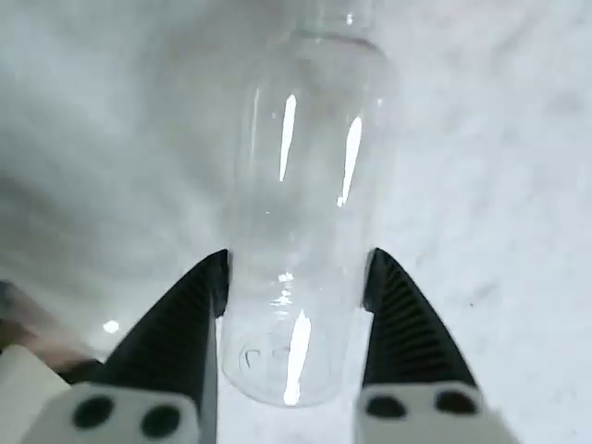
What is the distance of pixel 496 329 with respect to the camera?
0.645ft

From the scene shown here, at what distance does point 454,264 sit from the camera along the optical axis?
0.597ft

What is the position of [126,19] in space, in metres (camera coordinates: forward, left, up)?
(0.135, 0.058, 0.065)

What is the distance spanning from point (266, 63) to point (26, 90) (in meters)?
0.08

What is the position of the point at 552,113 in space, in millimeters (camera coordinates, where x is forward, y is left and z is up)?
(165, -97, 43)

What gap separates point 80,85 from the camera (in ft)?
0.45

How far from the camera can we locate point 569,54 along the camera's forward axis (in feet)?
0.52

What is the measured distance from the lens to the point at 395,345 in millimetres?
95

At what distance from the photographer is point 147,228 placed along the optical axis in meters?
0.16

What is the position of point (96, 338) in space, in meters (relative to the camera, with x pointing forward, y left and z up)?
(0.171, 0.085, -0.047)

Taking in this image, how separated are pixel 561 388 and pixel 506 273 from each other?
0.08 meters

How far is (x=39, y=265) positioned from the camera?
0.515 feet

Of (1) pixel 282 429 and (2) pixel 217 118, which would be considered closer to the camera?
(2) pixel 217 118

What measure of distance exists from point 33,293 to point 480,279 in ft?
0.60

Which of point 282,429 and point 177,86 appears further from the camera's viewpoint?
point 282,429

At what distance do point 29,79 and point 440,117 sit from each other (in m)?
0.14

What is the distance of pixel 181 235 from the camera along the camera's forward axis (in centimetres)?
16.4

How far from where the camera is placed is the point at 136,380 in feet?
0.27

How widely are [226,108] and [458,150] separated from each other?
0.09m

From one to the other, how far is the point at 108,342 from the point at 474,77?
0.18m
